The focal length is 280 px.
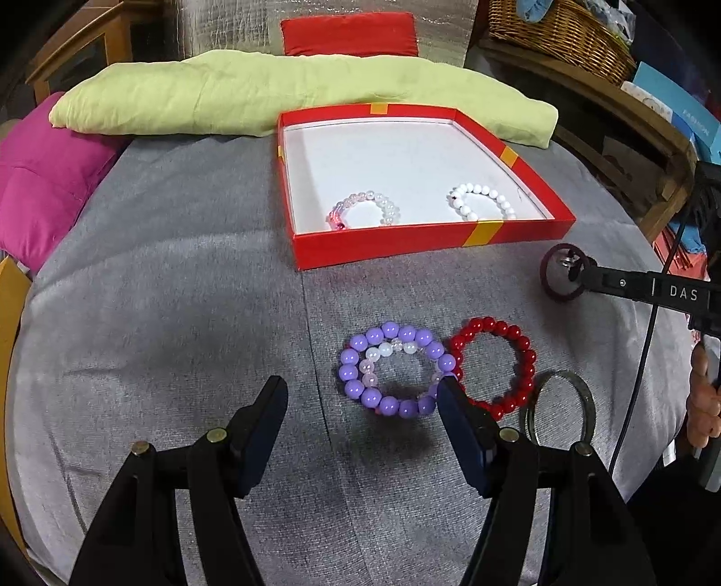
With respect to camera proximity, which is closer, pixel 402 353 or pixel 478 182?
pixel 402 353

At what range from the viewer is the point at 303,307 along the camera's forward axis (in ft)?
0.537

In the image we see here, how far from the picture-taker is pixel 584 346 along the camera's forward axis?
159 millimetres

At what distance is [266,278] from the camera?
0.573 ft

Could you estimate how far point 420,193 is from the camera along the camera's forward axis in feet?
0.751

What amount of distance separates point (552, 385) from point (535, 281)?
86mm

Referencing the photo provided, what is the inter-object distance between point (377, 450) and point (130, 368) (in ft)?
0.515

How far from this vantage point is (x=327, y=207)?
211 millimetres

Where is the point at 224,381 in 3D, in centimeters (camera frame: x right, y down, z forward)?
(-7.4, 3.9, 13.3)

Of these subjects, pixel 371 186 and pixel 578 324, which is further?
pixel 371 186

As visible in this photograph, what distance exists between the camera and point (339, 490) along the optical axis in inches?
4.38

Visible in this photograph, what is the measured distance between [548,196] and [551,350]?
0.597ft

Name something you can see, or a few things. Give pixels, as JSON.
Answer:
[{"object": "black cable", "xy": [640, 369]}, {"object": "red bead bracelet", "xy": [517, 352]}, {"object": "magenta cushion", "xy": [40, 176]}, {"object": "white bead bracelet", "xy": [482, 200]}, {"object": "purple bead bracelet", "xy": [360, 374]}, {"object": "thin metal bangle", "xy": [584, 395]}]

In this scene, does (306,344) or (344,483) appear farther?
(306,344)

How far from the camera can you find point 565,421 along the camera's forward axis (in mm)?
129

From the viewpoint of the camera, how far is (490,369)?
5.79 inches

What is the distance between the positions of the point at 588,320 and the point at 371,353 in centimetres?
18.6

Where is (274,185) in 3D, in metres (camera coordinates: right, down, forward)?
(-0.082, -0.118, 0.236)
